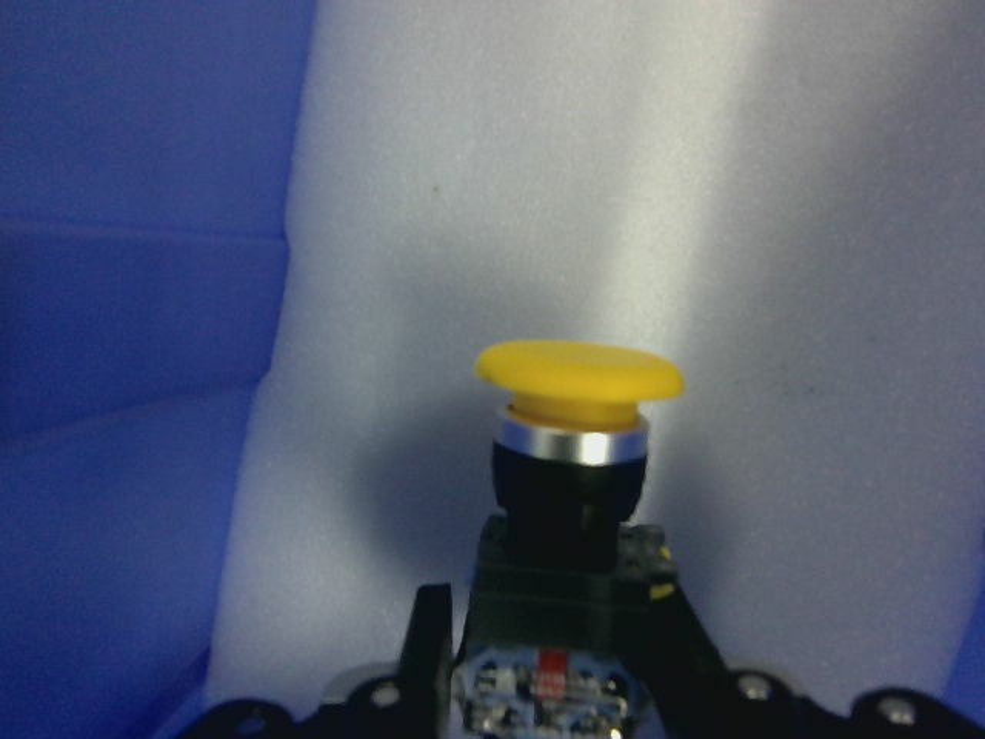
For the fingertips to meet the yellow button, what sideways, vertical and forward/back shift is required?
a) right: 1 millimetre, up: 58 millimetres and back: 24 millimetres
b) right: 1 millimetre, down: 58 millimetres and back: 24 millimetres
a) right: 1 millimetre, up: 58 millimetres and back: 24 millimetres
